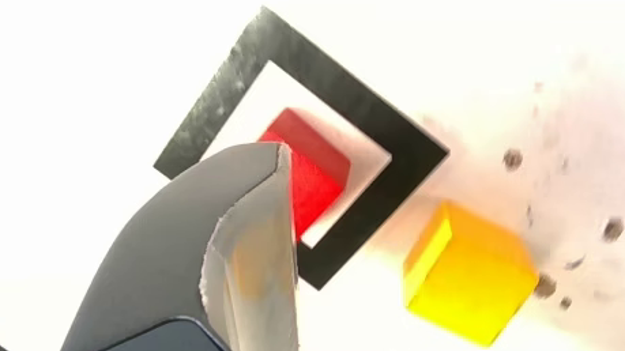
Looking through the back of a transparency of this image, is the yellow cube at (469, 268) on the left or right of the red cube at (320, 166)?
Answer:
Left.
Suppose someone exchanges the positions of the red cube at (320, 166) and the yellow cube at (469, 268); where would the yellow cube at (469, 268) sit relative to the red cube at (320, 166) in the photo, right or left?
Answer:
Left.
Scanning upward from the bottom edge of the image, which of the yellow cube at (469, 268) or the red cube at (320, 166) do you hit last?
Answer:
The red cube.
